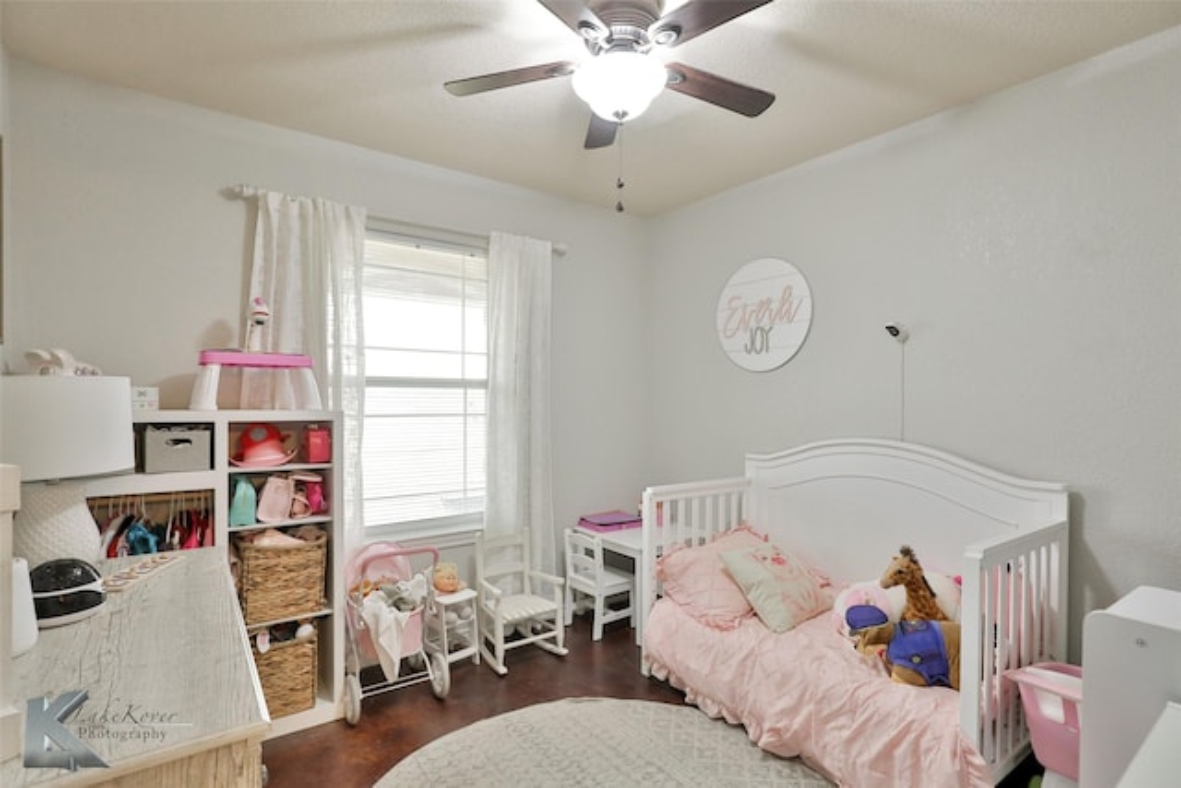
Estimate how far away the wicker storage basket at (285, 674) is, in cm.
239.8
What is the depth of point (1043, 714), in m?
1.745
